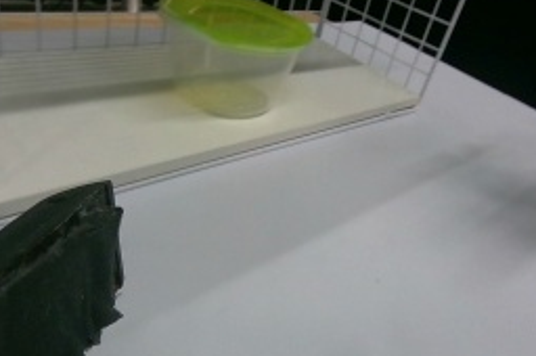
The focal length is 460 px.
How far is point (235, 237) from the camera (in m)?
0.252
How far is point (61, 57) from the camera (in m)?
0.335
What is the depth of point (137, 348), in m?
0.184
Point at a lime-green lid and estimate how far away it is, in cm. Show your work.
Position in the image: (241, 24)
Endpoints: (162, 3), (311, 40)
Apparent span = √((311 − 162)² + (40 − 3)²) = 154 px
Actual span ≈ 10.2 cm
Depth = focal length × actual span ÷ apparent span = 460 × 10.2 ÷ 154 = 30.5 cm
